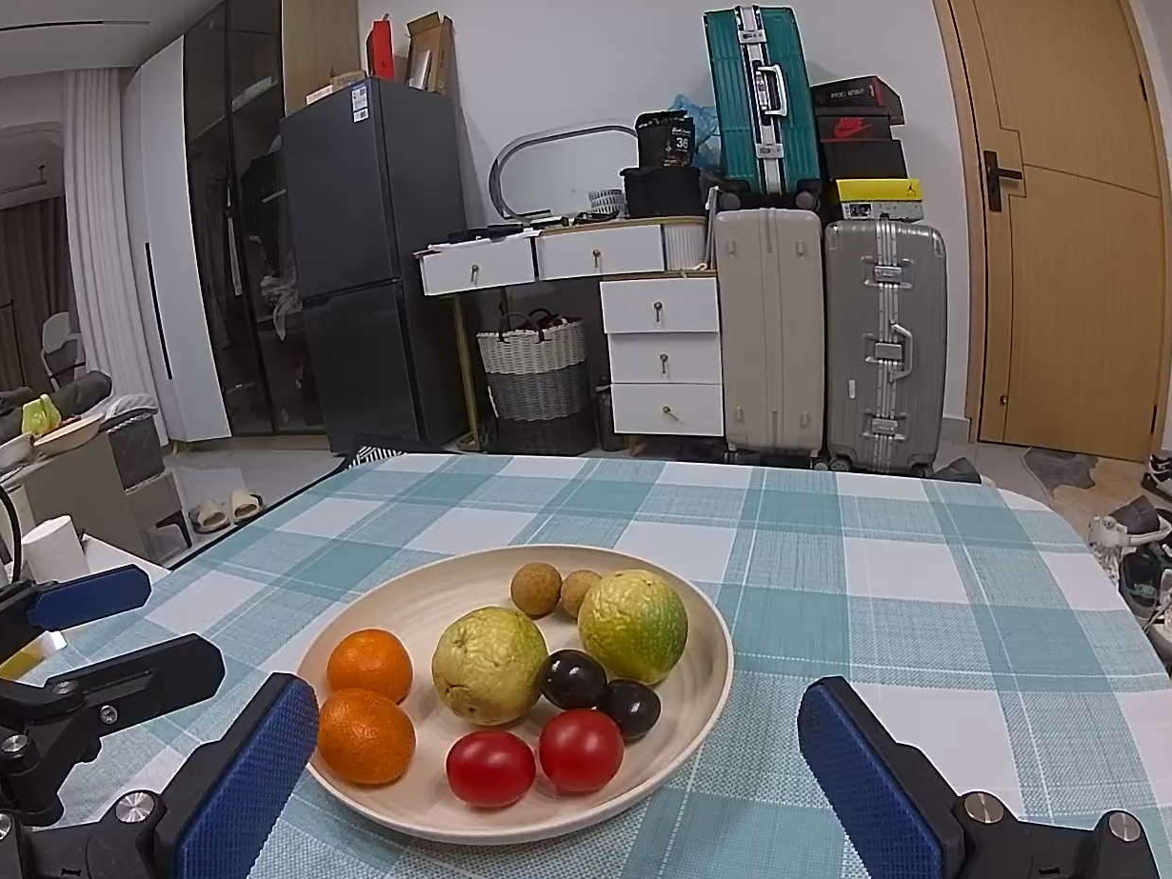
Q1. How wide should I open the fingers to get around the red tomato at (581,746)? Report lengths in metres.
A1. 0.032 metres

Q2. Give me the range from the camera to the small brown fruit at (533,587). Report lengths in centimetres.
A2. 32.5 centimetres

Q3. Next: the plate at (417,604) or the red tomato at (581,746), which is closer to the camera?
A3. The red tomato

